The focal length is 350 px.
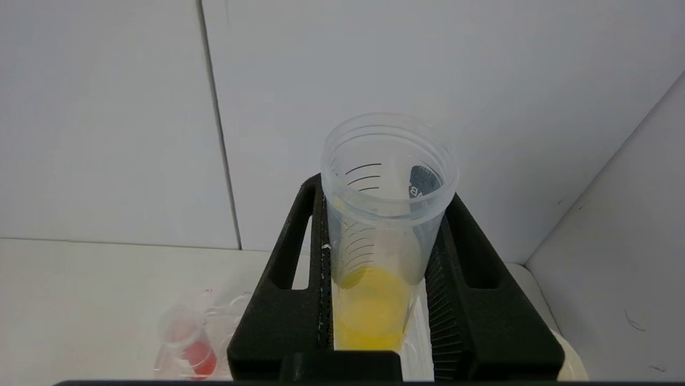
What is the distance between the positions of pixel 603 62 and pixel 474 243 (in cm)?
29.2

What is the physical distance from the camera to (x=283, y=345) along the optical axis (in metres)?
0.07

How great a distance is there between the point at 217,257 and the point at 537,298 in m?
0.42

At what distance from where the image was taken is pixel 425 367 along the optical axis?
1.233ft

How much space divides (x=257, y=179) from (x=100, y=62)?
0.17m

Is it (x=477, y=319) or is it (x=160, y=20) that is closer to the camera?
(x=477, y=319)

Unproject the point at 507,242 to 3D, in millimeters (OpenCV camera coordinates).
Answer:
(214, 58, 457)

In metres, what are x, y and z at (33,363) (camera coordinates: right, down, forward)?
(-0.304, 0.162, 0.339)

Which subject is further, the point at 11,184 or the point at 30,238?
the point at 30,238

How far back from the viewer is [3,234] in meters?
0.43

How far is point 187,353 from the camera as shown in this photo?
0.28m

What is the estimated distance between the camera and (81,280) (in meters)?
0.40

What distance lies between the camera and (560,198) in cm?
40.1

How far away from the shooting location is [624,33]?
0.27 meters

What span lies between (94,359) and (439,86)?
0.42 metres

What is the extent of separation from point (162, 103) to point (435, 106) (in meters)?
0.24

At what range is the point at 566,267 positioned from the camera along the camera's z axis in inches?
16.69

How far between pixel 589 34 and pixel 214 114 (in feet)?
1.03

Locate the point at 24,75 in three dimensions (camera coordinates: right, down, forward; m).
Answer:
(-0.263, -0.100, 0.284)

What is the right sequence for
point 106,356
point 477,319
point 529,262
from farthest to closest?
point 529,262 → point 106,356 → point 477,319

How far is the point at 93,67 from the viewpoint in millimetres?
280

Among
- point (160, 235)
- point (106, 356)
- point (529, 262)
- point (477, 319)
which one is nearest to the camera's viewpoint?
point (477, 319)

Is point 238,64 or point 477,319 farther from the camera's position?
point 238,64
